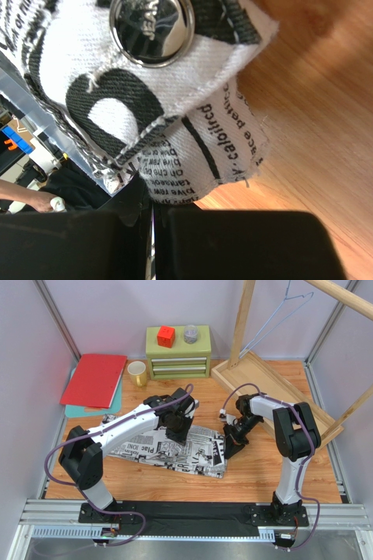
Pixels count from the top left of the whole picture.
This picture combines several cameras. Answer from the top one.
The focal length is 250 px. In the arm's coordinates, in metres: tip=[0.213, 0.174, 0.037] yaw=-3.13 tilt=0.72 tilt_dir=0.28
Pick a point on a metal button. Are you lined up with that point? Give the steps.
Metal button: pixel (150, 27)
Where the gripper would land if lowered vertically: (183, 136)
Gap right in the image ≈ 0.008 m, after correcting for the viewing angle (in raw pixels, the point is left of the landing spot)
Gap up in the image ≈ 0.104 m
Image right, in the arm's axes = (cos(yaw), sin(yaw)) = (cos(-3.13), sin(-3.13)) = (-1.000, -0.012)
Image up, in the arm's axes = (-sin(yaw), cos(yaw)) = (0.012, -1.000)
Move = gap right · image right + gap up · image up = 0.008 · (-1.000, -0.012) + 0.104 · (0.012, -1.000) = (-0.007, -0.104) m
Target = tip + move = (0.213, 0.174) + (-0.007, -0.104) = (0.206, 0.070) m
Length of the move = √((-0.007)² + (-0.104)²) = 0.104 m
Lined up (within 0.02 m)? 0.104 ≥ 0.02, so no
